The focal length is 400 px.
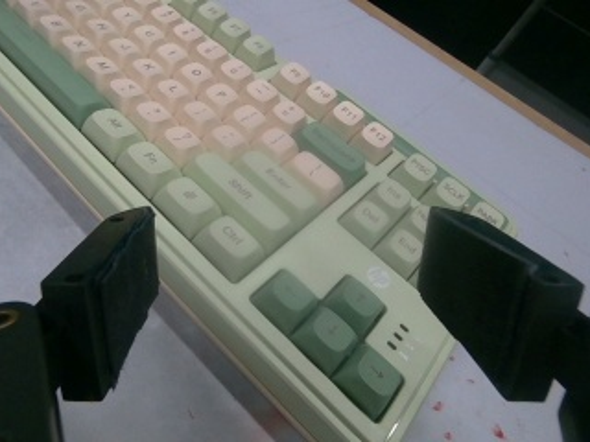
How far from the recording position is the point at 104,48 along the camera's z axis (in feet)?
0.625

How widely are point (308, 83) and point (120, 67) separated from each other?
0.322 feet

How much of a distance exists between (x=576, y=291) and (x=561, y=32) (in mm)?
1637

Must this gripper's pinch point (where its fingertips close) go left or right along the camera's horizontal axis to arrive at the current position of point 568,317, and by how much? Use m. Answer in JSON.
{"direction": "right", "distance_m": 0.048}

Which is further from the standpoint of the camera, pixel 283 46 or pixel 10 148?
pixel 283 46

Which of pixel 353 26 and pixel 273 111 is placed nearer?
pixel 273 111

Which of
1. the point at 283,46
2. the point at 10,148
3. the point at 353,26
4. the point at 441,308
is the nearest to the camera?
the point at 441,308

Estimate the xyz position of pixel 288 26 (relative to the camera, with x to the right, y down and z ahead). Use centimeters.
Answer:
(-0.6, -16.9, 34.8)

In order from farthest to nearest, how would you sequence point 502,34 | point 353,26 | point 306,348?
point 502,34 > point 353,26 > point 306,348

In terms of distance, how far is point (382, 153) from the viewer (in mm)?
207

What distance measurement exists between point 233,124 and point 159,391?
120 millimetres

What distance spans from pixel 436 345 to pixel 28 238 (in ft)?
0.527

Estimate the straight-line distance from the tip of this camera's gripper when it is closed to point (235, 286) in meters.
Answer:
0.040

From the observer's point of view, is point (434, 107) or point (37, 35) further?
point (434, 107)

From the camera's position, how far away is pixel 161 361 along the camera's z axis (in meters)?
0.137

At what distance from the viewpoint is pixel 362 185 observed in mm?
195

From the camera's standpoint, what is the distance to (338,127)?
0.688ft

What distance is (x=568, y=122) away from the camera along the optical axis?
1.459 m

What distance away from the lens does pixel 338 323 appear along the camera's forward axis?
0.457ft

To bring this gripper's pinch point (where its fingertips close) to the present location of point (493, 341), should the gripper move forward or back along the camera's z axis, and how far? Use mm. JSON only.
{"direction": "back", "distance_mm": 33}

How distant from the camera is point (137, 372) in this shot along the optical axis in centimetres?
13.1

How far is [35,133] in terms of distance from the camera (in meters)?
0.162

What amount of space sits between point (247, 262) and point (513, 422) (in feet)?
0.439

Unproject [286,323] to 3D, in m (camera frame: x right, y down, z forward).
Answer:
(-0.003, 0.035, 0.136)

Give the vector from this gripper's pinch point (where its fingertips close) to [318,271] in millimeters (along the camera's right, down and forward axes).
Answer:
(11, 13, 45)

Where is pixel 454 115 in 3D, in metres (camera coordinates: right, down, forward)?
(0.133, -0.089, 0.349)

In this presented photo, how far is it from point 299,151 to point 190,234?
2.93 inches
